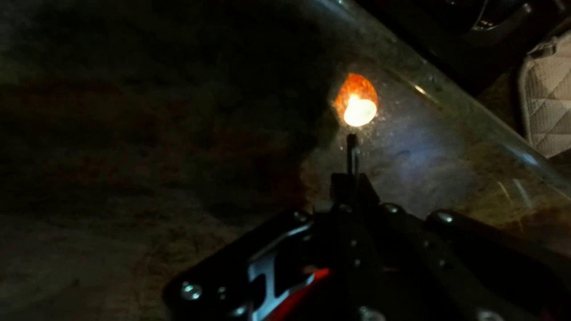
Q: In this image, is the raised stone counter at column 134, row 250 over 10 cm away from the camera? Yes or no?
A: Yes
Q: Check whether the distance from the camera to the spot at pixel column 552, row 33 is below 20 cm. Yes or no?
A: No
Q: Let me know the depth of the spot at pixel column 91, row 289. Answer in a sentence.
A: The spot at pixel column 91, row 289 sits 25.1 cm from the camera.
